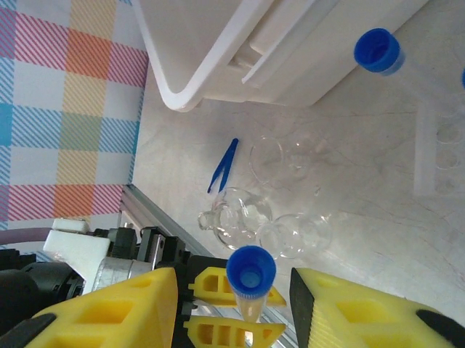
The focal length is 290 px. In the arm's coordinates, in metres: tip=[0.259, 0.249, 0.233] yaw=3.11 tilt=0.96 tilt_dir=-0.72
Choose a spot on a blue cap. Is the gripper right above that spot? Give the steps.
Blue cap: pixel (251, 266)
Spot straight below the gripper: (427, 229)
Error right in the picture ≈ 0.008 m (measured parallel to the ground, though from here the point appears left of the landing spot)
Error up in the picture ≈ 0.006 m (measured parallel to the ground, though from here the point appears below the landing spot)
Picture right, in the arm's axes = (cos(yaw), sin(yaw)) = (cos(3.11), sin(3.11)) = (-1.000, 0.032)
Picture up, in the arm's axes = (-sin(yaw), cos(yaw)) = (-0.032, -1.000)
Move = error right * picture right + error up * picture up = 0.008 * (-1.000, 0.032) + 0.006 * (-0.032, -1.000) = (-0.008, -0.006) m
Target = tip + move = (0.259, 0.249) + (-0.008, -0.006) = (0.251, 0.243) m
Length of the move = sqrt((-0.008)^2 + (-0.006)^2) = 0.010 m
Lined up (within 0.02 m)? 0.010 < 0.02, so yes
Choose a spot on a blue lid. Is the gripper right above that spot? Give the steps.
Blue lid: pixel (376, 52)
Spot straight below the gripper: (427, 229)
Error right in the picture ≈ 0.028 m (measured parallel to the ground, though from here the point appears left of the landing spot)
Error up in the picture ≈ 0.087 m
Picture right, in the arm's axes = (cos(yaw), sin(yaw)) = (cos(3.11), sin(3.11)) = (-1.000, 0.032)
Picture up, in the arm's axes = (-sin(yaw), cos(yaw)) = (-0.032, -1.000)
Move = error right * picture right + error up * picture up = 0.028 * (-1.000, 0.032) + 0.087 * (-0.032, -1.000) = (-0.031, -0.086) m
Target = tip + move = (0.259, 0.249) + (-0.031, -0.086) = (0.228, 0.163) m
Length of the move = sqrt((-0.031)^2 + (-0.086)^2) = 0.091 m
Lined up (within 0.02 m)? 0.091 >= 0.02, so no
